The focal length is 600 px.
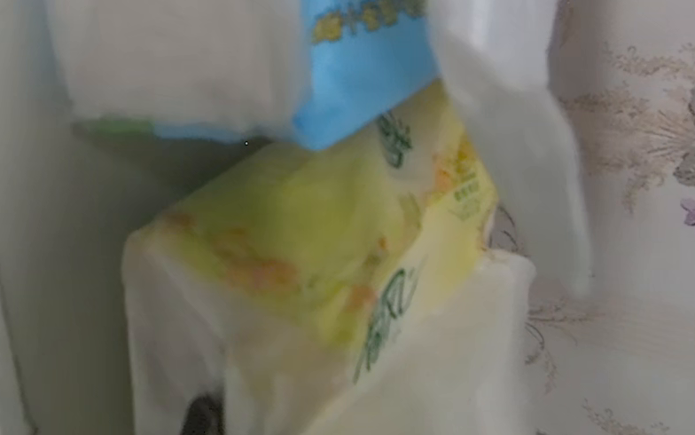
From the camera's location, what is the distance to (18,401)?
0.328ft

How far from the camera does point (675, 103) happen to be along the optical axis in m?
0.41

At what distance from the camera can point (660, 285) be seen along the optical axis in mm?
451

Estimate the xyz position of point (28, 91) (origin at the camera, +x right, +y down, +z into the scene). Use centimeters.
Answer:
(-5.1, -1.8, 8.6)

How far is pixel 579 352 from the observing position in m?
0.49

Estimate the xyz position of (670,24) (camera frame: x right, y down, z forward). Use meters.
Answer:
(0.191, -0.114, 0.399)

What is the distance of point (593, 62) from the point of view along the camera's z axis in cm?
42.6

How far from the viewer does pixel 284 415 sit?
0.09m

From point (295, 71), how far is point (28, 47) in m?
0.05

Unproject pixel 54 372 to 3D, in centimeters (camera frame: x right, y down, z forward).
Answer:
(-5.2, 2.5, 10.3)

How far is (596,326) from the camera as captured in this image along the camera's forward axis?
1.568ft

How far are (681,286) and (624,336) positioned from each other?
4.9 centimetres

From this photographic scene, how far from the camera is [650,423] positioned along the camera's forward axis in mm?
482

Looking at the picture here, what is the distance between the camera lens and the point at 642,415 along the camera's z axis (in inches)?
19.02
